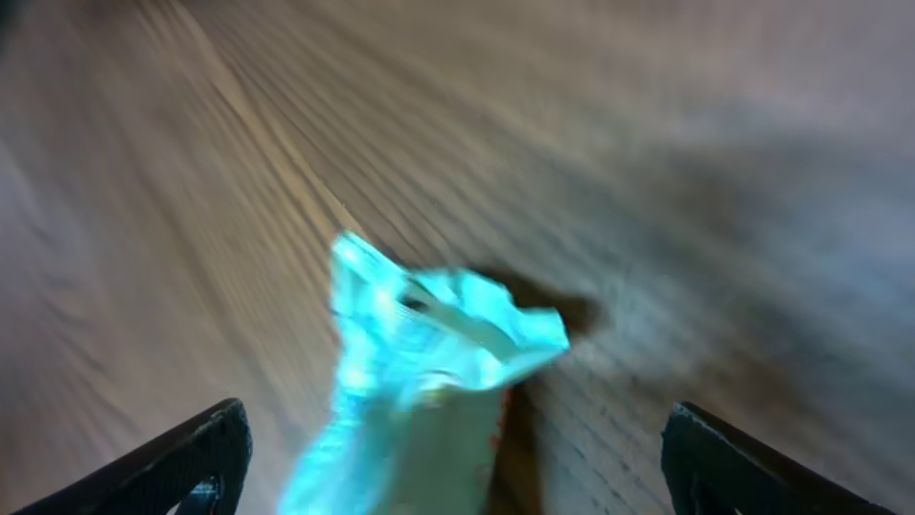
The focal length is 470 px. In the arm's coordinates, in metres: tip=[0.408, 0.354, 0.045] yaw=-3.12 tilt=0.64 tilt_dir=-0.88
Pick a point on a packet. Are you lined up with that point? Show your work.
Packet: pixel (415, 379)
Going straight down, the gripper lands at: (509, 387)
Gap right in the image: about -0.019 m
Gap up in the image: about 0.003 m
Image right, in the arm's axes = (cos(yaw), sin(yaw)) = (cos(-3.12), sin(-3.12)) = (-1.000, -0.022)
Image up, in the arm's axes = (-sin(yaw), cos(yaw)) = (0.022, -1.000)
Move = gap right * image right + gap up * image up = -0.019 * (-1.000, -0.022) + 0.003 * (0.022, -1.000) = (0.019, -0.003) m
Goal = tip + move = (0.408, 0.354) + (0.019, -0.003) = (0.427, 0.351) m
Length of the move = sqrt(0.019^2 + (-0.003)^2) = 0.019 m
Lined up (within 0.02 m)? 0.019 < 0.02, so yes
